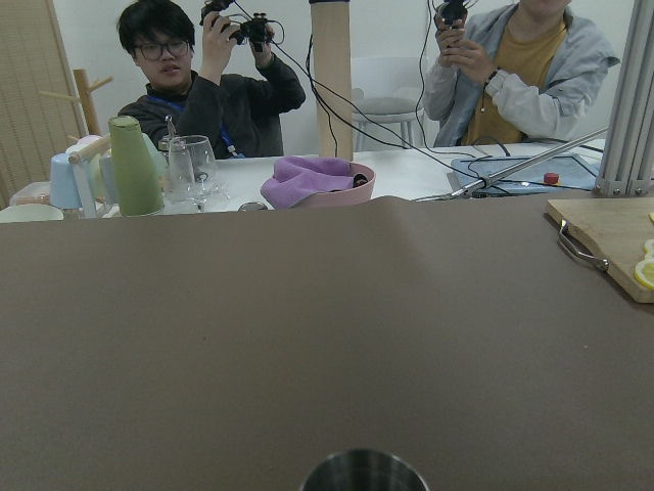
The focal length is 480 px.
**I'm wondering how far the surface at (627, 191) is from the surface at (368, 386). Answer in inches. Just the number.**
21.4

**I'm wondering how far the surface at (486, 164) is from the surface at (269, 415). Answer in inches. Just the number.**
36.2

**I'm wondering how far the surface at (44, 327) is from the surface at (345, 34). Answer in inches. Just the number.**
38.4

**The surface at (43, 318) is it farther from camera than the surface at (486, 164)? Reply YES or NO.**
NO

**Next: the surface at (627, 191) or the surface at (44, 327), which is closer to the camera?**
surface at (44, 327)

**camera to the surface at (368, 386) distance pls
Answer in inches. Just the number.**
14.8

**distance camera the surface at (345, 34)
Answer in inches. Just the number.**
45.9

**Estimate the distance between the camera and the surface at (269, 415). Answer in inches. Just the number.**
13.9

